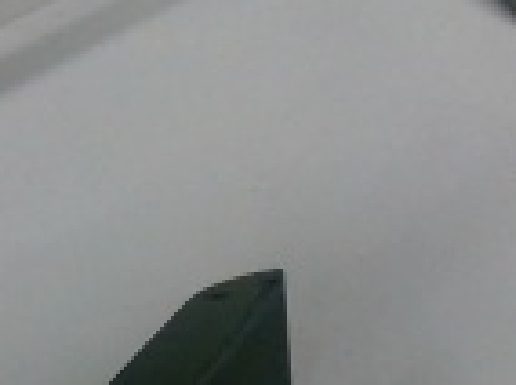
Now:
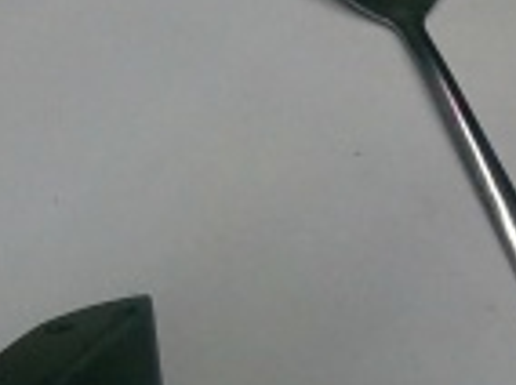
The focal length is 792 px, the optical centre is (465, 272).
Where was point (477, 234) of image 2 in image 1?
out of view
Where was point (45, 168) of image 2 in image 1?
[246, 158]
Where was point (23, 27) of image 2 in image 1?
[227, 21]
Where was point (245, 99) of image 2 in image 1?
[429, 106]
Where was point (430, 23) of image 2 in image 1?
out of view
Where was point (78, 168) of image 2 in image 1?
[276, 161]
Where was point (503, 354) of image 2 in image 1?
out of view
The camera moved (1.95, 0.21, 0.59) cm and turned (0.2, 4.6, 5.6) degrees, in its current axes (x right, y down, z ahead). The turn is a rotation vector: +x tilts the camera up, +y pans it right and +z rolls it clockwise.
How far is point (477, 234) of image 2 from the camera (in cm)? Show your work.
In image 1: out of view, so can't triangulate
Depth: about 14.5 cm
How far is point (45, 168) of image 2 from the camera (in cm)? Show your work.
In image 1: (246, 158)
Lens distortion: small
Corrected for the turn = (246, 158) rotated by (-0.2, -4.6, -5.6) degrees = (166, 183)
Shift in x = 166 - 45 = 121 px
Pixels from centre = 166 - 465 = -299 px
Depth = (focal length * move right - pixels from centre * move ahead) / shift = (792 * 1.95 - (-299) * 0.59) / 121 = (1544.4 - (-176.41)) / 121 = 1720.81 / 121 = 14.2 cm
